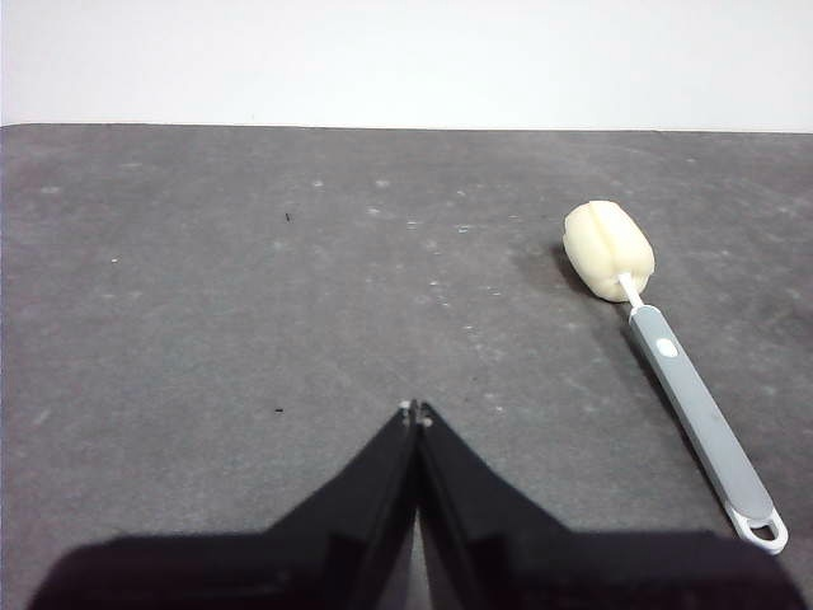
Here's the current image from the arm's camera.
estimated width of the handle (cm): 1.9
the handle camera range (cm): 26.0
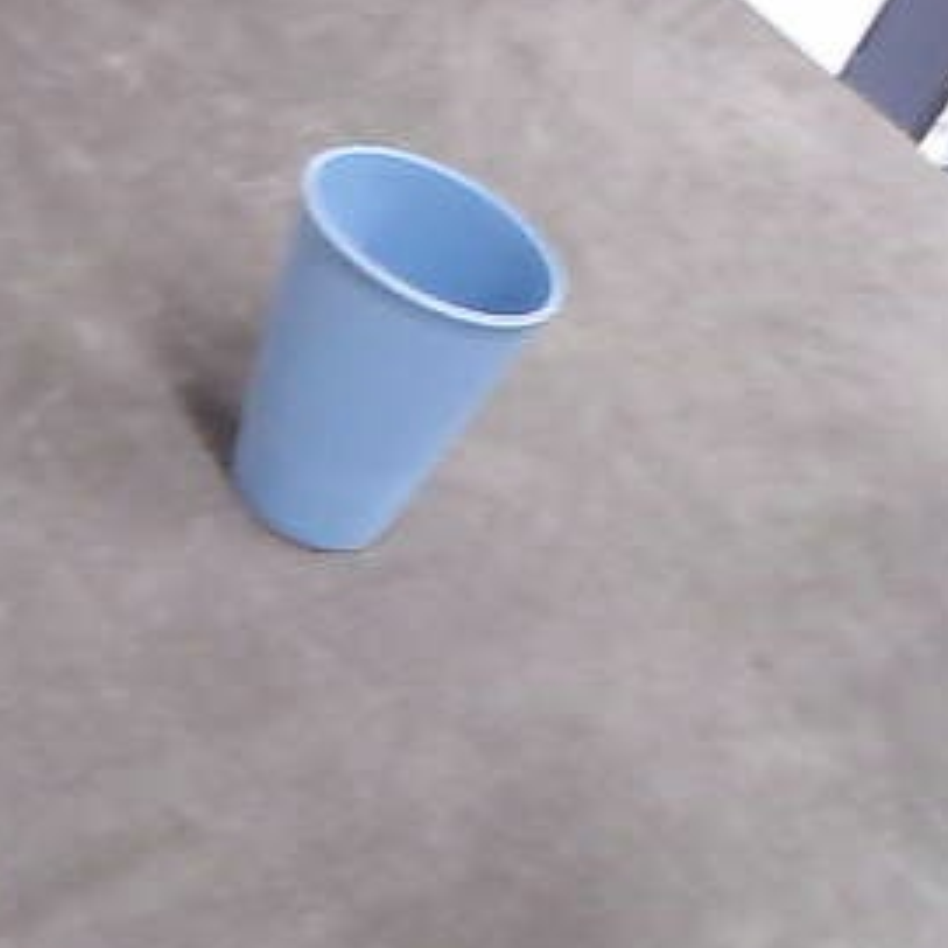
estimated width of the cup (cm): 7.1
the cup camera range (cm): 47.2
